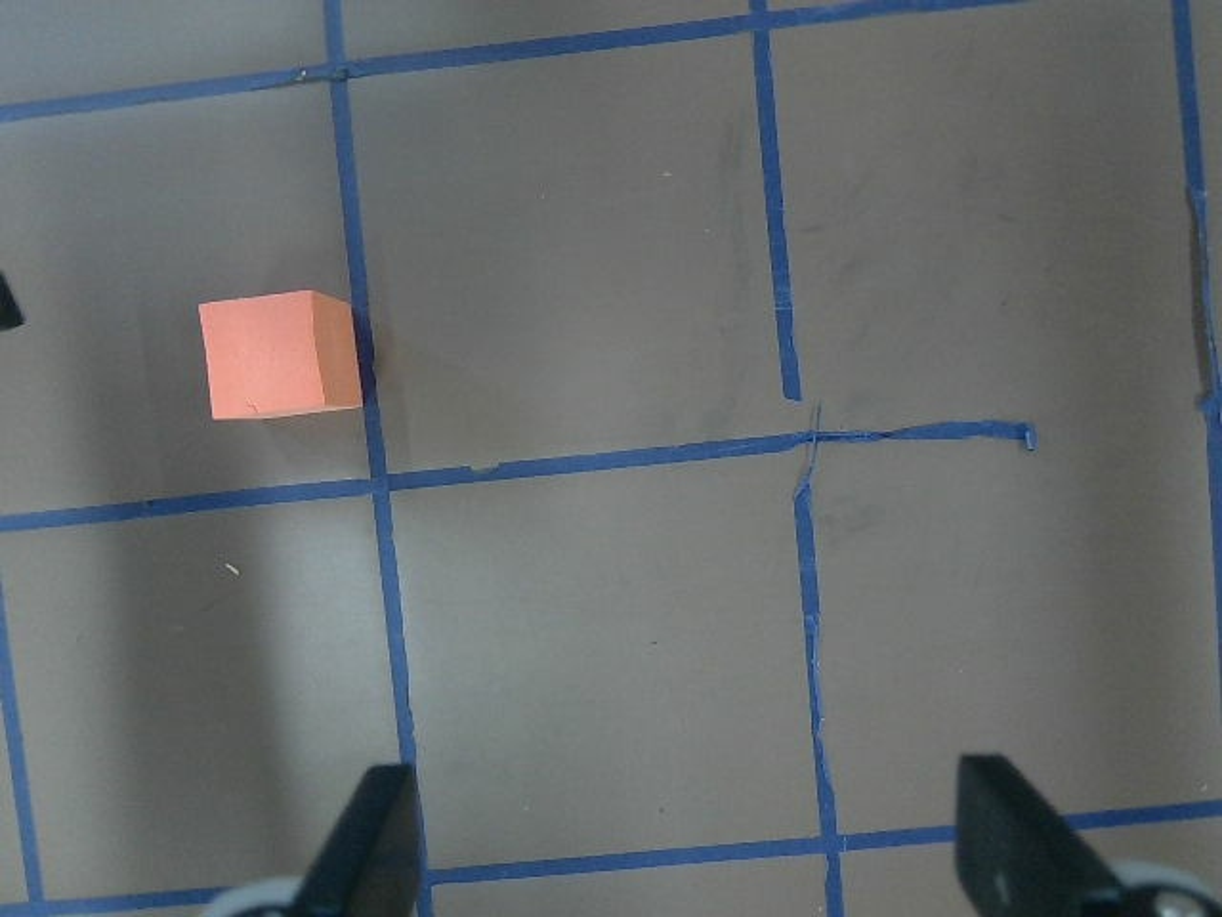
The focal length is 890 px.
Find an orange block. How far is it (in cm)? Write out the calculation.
Position in the image: (281, 348)
Edges: (207, 364), (353, 346)
Size in the image = √((353 − 207)² + (364 − 346)²) = 147 px
Actual size ≈ 7.6 cm
Distance = focal length × actual size / size in the image = 890 × 7.6 / 147 = 46.0 cm
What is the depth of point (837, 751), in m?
0.516
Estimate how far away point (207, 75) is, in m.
0.505
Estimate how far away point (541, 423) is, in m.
0.511
